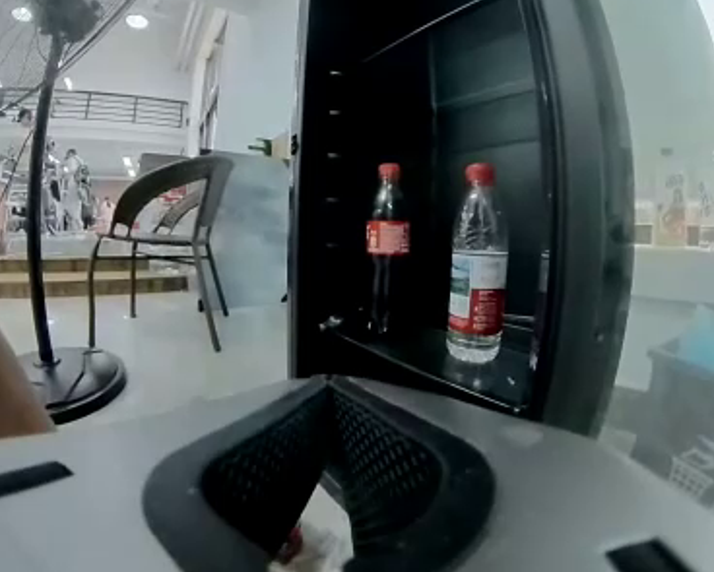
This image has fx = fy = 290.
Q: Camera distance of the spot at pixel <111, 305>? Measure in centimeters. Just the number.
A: 132.9
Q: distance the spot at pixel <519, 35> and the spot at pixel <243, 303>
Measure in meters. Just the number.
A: 1.572
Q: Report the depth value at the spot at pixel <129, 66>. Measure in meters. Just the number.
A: 4.402
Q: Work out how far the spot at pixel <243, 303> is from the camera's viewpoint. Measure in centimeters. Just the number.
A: 152.9
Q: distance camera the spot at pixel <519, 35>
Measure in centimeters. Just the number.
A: 37.2
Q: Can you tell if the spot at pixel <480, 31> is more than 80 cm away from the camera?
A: no
